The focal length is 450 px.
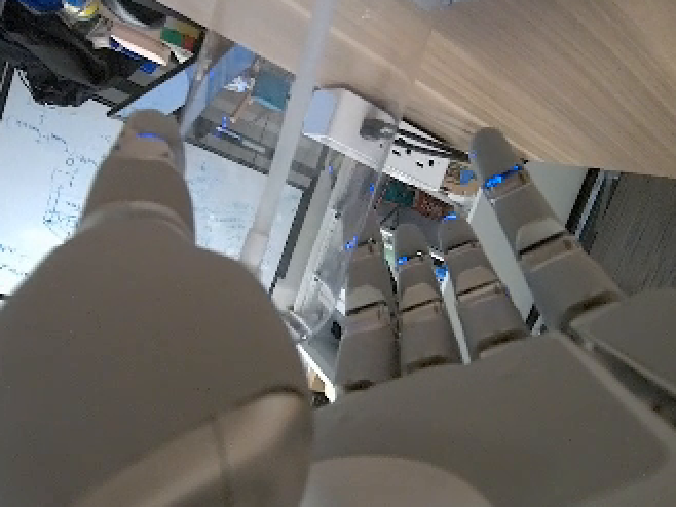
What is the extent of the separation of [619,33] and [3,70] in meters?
1.915

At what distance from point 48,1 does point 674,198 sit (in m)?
1.862

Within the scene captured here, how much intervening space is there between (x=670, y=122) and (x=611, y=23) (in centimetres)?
8.7

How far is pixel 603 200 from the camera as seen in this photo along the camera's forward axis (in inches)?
63.31

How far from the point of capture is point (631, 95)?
0.214 metres

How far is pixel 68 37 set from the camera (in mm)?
1233

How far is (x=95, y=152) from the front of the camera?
171.8 cm

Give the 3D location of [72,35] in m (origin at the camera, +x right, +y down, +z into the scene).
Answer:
(-0.724, -0.546, 1.240)

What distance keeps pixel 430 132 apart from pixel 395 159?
1.78 inches

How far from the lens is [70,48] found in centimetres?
123.8

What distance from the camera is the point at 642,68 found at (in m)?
0.188

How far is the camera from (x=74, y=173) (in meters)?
1.708

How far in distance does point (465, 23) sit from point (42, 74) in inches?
62.91

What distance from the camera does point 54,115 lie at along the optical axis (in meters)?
1.637

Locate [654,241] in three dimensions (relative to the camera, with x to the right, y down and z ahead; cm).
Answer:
(98.9, -3.4, 143.2)

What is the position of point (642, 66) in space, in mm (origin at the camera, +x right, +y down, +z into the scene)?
(124, -70, 187)

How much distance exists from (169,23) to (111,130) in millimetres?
1225

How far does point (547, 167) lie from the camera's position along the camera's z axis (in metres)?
1.587
